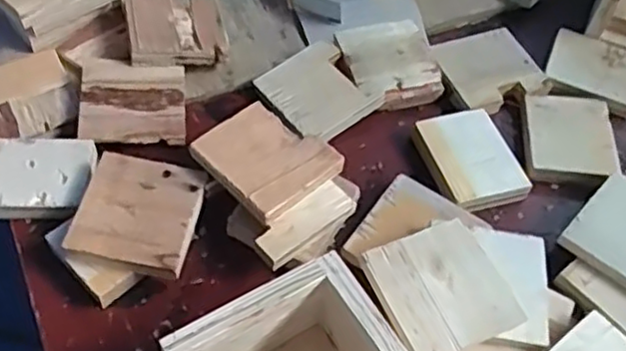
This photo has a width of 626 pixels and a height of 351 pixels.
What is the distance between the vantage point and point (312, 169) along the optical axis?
53.6 centimetres

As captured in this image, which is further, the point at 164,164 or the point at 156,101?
the point at 156,101

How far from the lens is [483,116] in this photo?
0.62 meters

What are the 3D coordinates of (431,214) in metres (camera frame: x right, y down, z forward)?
(0.095, 0.032, 0.557)

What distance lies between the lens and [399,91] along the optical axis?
25.02 inches

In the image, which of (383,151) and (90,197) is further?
(383,151)

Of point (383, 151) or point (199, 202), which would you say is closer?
point (199, 202)

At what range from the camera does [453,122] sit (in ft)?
2.02

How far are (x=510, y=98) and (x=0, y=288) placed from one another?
98.4cm

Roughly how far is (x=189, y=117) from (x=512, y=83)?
30.3 cm

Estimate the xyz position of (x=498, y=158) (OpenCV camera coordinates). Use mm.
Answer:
(157, -15, 589)

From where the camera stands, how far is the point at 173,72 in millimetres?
626

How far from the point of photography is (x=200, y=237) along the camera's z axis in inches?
21.84

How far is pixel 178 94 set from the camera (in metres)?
0.62

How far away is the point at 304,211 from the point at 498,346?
0.17 m

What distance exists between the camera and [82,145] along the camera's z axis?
1.867 feet

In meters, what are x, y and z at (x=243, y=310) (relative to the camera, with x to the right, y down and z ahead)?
(-0.043, 0.084, 0.423)

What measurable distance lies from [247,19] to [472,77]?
0.751 feet

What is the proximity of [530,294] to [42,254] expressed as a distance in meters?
0.38

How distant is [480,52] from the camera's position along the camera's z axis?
0.66m

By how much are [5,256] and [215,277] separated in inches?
33.82
